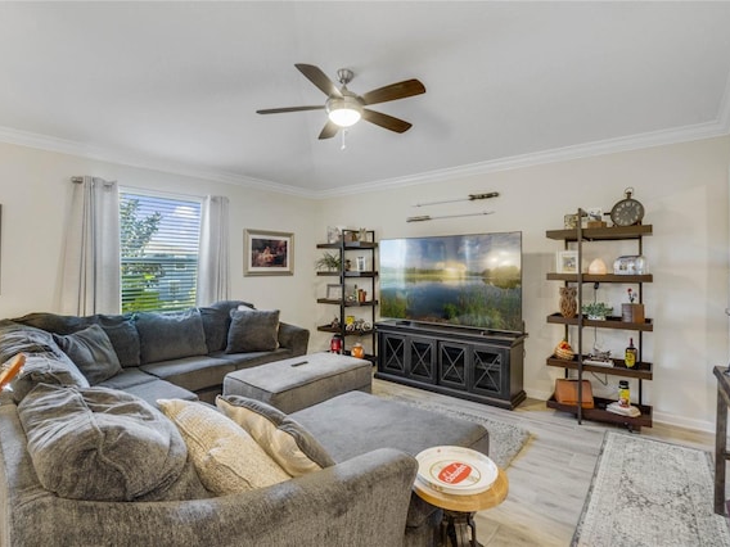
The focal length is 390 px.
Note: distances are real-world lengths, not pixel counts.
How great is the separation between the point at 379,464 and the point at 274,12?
2192 millimetres

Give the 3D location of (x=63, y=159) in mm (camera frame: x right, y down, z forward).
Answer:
(-2765, -1044, 3545)

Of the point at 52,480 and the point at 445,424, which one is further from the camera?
the point at 445,424

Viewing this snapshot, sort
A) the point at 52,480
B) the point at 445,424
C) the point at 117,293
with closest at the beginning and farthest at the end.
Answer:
the point at 52,480 < the point at 445,424 < the point at 117,293

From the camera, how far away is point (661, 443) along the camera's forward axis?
289 cm

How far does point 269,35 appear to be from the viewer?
7.16 feet

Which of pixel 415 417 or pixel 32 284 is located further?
pixel 32 284

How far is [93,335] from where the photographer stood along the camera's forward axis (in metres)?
3.08

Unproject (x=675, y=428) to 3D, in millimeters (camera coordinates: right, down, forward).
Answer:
(2589, 1291, 3223)

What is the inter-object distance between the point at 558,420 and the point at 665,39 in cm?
284

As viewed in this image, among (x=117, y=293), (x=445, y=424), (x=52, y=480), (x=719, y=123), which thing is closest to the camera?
(x=52, y=480)

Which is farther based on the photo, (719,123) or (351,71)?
(719,123)

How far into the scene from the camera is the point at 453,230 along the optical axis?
179 inches

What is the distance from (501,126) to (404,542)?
3.06 metres

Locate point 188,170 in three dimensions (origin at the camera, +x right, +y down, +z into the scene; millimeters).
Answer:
(-2002, -1173, 4379)

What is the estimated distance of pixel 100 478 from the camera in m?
0.87

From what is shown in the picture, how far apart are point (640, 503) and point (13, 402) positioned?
3010 mm

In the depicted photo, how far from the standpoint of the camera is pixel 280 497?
3.43 ft

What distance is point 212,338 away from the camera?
13.1ft

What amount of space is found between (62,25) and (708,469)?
183 inches

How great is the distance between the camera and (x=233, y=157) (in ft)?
13.3

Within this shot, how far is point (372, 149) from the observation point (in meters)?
3.93

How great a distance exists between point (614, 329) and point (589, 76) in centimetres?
217
